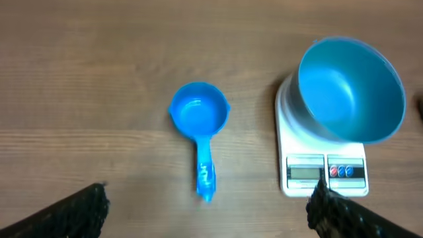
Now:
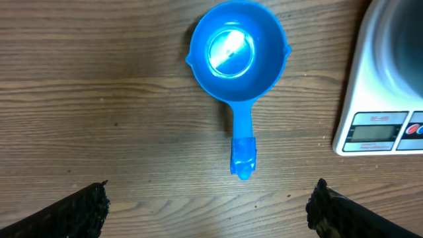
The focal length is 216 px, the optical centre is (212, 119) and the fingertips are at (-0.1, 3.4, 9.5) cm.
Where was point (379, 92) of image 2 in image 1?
[297, 140]
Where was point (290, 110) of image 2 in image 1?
[242, 156]
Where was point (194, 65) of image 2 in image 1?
[173, 113]
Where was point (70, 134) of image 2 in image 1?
[75, 169]
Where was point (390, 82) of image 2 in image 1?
[301, 132]
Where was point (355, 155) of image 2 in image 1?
[299, 192]
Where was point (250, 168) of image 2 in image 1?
[211, 189]
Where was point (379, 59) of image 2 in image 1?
[288, 117]
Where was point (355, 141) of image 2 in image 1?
[295, 178]
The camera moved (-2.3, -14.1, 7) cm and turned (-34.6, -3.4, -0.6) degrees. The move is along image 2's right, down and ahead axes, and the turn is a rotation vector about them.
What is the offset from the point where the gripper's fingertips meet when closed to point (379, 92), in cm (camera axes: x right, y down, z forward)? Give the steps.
In image 1: (297, 140)
Lens distortion: small
Corrected for the turn = (297, 140) rotated by (34.6, 3.4, 0.6) degrees = (326, -1)
Parallax in y = -1 - 92 = -93 px
Pixels from centre = -1 - 119 = -120 px
Depth = (focal length * move down - pixels from centre * move ahead) / parallax = (216 * (-14.1) - (-120) * 7) / (-93) = (-3045.6 - (-840)) / (-93) = -2205.6 / (-93) = 23.7 cm
Right of the camera ~ 18.6 cm
Down from the camera ~ -3.1 cm
From the fingertips = (right, down, depth) - fingertips = (18.6, -3.1, 23.7) - (-0.1, 3.4, 9.5) = (18.7, -6.5, 14.2) cm
Between the fingers? no
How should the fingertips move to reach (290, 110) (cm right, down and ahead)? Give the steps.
In image 1: (242, 156)
Lens distortion: small
Corrected for the turn = (242, 156) rotated by (34.6, 3.4, 0.6) degrees = (259, 19)
Parallax in y = 19 - 110 = -91 px
Pixels from centre = 19 - 119 = -100 px
Depth = (focal length * move down - pixels from centre * move ahead) / parallax = (216 * (-14.1) - (-100) * 7) / (-91) = (-3045.6 - (-700)) / (-91) = -2345.6 / (-91) = 25.8 cm
Right of the camera = (x - centre x) * depth / focal length = (290 - 212) * 25.8 / 216 = 9.3 cm
Down from the camera = (y - centre y) * depth / focal length = (110 - 119) * 25.8 / 216 = -1.1 cm
From the fingertips = (right, down, depth) - fingertips = (9.3, -1.1, 25.8) - (-0.1, 3.4, 9.5) = (9.4, -4.5, 16.3) cm
Between the fingers? no
